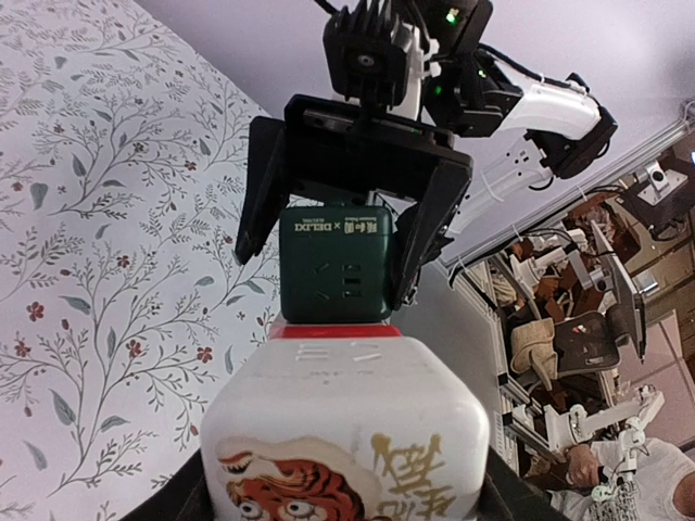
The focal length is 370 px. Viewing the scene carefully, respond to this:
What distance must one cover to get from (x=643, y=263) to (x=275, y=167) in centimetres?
503.7

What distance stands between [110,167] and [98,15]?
343 millimetres

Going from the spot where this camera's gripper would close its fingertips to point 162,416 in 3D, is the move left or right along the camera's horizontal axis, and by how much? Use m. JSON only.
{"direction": "left", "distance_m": 0.159}

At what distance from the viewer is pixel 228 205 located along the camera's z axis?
469mm

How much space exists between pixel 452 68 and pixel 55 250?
374 mm

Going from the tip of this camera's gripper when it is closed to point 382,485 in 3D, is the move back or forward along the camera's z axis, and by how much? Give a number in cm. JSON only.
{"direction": "back", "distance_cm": 3.5}

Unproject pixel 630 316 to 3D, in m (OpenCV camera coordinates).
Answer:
(0.617, 0.131, 0.626)

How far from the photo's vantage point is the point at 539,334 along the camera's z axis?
1738mm

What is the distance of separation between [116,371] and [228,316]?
0.465 feet

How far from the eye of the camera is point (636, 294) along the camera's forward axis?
1.833ft

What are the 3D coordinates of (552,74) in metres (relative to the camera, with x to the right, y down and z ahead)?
(0.404, -0.351, 0.582)

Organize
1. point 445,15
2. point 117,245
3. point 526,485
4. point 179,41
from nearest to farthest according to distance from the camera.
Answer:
point 526,485 < point 445,15 < point 117,245 < point 179,41

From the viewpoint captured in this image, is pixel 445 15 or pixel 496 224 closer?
pixel 445 15

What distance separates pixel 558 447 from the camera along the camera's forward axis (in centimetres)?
82.9

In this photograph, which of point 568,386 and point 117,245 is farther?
point 568,386

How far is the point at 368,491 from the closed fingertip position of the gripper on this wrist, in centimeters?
3.6

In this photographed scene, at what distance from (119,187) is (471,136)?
362 millimetres

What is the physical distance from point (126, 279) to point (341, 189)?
234 millimetres

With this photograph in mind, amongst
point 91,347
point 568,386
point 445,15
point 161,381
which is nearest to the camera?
point 445,15

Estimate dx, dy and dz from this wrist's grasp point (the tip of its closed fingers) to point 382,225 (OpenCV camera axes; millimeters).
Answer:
(18, -67, 84)

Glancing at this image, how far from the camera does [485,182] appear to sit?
19.76 inches

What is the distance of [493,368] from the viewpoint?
832mm

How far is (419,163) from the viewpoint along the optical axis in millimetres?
199

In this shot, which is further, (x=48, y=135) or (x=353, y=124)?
(x=48, y=135)

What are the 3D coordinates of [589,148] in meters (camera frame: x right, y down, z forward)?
(0.315, -0.138, 0.391)

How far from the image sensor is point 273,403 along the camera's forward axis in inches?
2.44

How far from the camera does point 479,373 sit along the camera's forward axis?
762 mm
